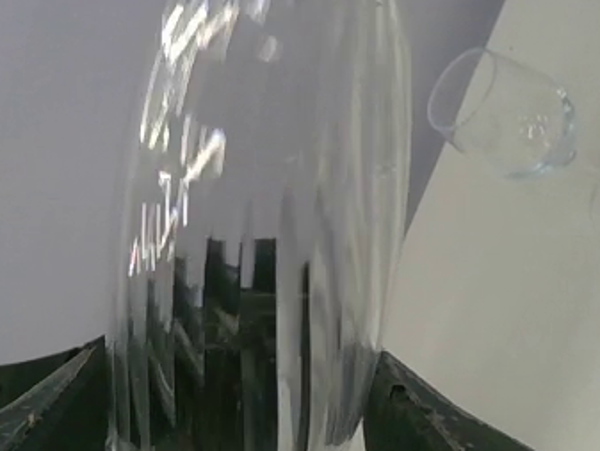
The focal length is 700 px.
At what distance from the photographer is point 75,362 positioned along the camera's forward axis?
0.13 m

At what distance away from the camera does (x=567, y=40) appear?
722mm

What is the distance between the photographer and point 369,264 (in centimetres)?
13.6

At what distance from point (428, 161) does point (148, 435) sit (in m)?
0.74

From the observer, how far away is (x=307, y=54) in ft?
0.41

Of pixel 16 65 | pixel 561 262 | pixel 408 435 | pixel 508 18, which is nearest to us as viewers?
pixel 408 435

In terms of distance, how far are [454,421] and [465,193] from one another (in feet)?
2.22

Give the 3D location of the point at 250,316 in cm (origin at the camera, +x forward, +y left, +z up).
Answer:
(12.8, 0.9, -1.7)

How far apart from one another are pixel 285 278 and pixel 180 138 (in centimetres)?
3.2

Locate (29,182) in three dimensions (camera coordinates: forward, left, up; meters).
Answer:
(0.688, 0.272, 0.043)

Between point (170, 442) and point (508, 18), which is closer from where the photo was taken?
point (170, 442)

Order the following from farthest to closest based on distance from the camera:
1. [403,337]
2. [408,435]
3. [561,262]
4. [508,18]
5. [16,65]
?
[508,18] > [403,337] > [16,65] > [561,262] > [408,435]

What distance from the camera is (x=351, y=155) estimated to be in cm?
13.1

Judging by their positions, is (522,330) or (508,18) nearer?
(522,330)

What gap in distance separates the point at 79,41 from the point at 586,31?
49.8 centimetres

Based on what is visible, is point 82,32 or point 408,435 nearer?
point 408,435

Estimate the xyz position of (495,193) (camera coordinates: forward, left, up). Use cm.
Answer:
(71.9, -19.6, 3.1)

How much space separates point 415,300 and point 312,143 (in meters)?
0.65

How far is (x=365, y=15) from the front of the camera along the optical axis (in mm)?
131

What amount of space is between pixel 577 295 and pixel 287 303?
1.690 ft

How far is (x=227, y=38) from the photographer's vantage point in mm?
126

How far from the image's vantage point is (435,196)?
2.627 ft

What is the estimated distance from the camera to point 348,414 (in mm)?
136
